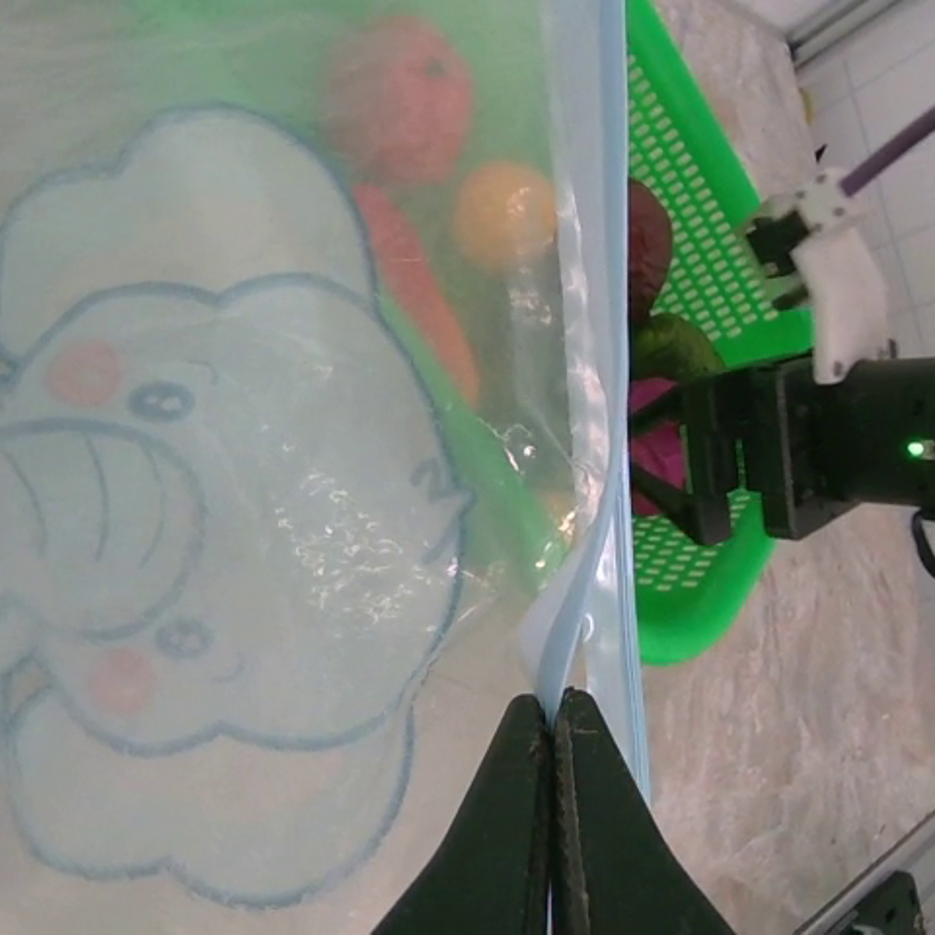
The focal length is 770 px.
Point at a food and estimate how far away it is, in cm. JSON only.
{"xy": [398, 117], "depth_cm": 35.6}
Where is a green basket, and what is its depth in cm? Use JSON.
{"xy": [692, 589], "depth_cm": 34.4}
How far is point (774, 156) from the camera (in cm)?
66.5
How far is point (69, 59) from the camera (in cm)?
30.1
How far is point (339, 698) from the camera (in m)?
0.31
